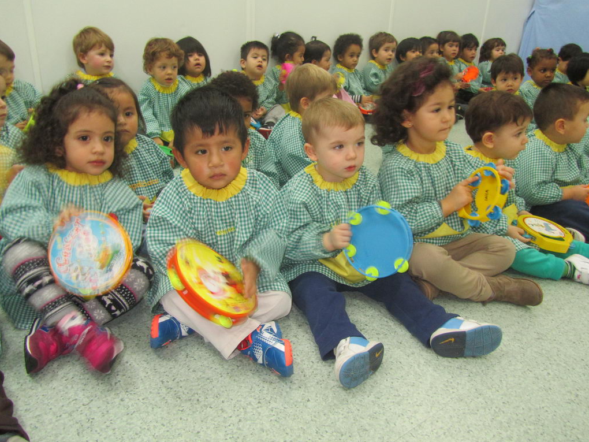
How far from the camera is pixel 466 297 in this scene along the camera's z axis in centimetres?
151

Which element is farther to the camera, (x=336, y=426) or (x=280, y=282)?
(x=280, y=282)

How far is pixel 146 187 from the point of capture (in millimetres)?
1751

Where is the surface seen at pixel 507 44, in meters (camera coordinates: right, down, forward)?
(3.05, -2.53, 6.14)

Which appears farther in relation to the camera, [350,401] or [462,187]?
[462,187]

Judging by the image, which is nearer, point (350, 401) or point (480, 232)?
point (350, 401)

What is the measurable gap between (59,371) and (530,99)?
407cm

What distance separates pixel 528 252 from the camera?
1719 millimetres

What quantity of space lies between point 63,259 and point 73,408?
1.28ft

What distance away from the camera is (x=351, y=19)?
180 inches

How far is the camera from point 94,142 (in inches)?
52.1

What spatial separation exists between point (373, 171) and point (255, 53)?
160cm

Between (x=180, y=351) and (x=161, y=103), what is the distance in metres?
2.26

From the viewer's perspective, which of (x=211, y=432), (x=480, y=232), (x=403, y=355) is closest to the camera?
(x=211, y=432)

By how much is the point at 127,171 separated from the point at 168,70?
5.24 ft

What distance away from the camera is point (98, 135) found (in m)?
1.34

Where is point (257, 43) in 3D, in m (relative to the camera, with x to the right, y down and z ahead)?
(-0.32, -1.51, 3.64)

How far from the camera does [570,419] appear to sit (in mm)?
1090

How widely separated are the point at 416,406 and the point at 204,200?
0.83 metres

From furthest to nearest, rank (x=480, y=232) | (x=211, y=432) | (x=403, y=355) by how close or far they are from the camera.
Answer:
1. (x=480, y=232)
2. (x=403, y=355)
3. (x=211, y=432)

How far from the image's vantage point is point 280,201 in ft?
4.57

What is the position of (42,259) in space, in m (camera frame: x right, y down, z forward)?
(-0.73, 0.11, 1.23)

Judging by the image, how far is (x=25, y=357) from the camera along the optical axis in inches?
43.8
